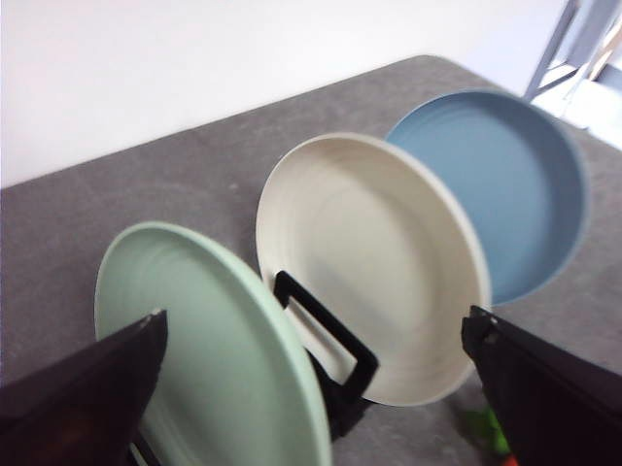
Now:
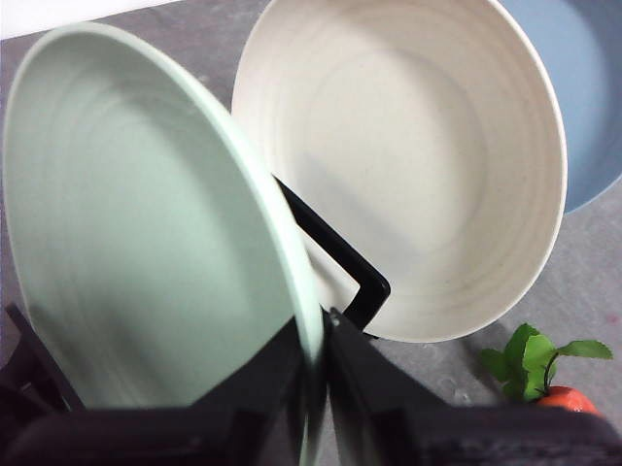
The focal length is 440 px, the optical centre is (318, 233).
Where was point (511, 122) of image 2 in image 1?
[450, 243]
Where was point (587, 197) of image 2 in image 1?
[541, 281]
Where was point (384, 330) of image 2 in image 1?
[380, 396]
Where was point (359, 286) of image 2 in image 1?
[356, 361]
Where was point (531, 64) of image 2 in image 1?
[454, 209]
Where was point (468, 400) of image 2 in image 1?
[456, 455]
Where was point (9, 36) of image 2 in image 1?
[80, 160]
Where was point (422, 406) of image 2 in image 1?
on the gripper
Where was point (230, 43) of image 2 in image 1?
[255, 154]
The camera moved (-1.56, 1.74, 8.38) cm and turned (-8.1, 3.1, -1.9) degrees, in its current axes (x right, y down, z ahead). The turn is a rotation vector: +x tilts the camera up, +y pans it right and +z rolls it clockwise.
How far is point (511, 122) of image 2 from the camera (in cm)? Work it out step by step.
In image 1: (450, 243)
Lens distortion: small
With the camera's turn undone = (450, 243) rotated by (8.1, -3.1, 1.9) degrees = (426, 185)
Shift in x = 426 - 511 = -85 px
Pixels from centre = 426 - 318 = 108 px
Depth = (focal length * move right - pixels from centre * move ahead) / shift = (440 * (-1.56) - 108 * 8.38) / (-85) = (-686.4 - 905.04) / (-85) = -1591.44 / (-85) = 18.7 cm
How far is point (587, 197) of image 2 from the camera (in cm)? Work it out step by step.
In image 1: (541, 281)
Lens distortion: small
With the camera's turn undone = (541, 281) rotated by (8.1, -3.1, 1.9) degrees = (510, 225)
Shift in x = 510 - 587 = -77 px
Pixels from centre = 510 - 318 = 192 px
Depth = (focal length * move right - pixels from centre * move ahead) / shift = (440 * (-1.56) - 192 * 8.38) / (-77) = (-686.4 - 1608.96) / (-77) = -2295.36 / (-77) = 29.8 cm
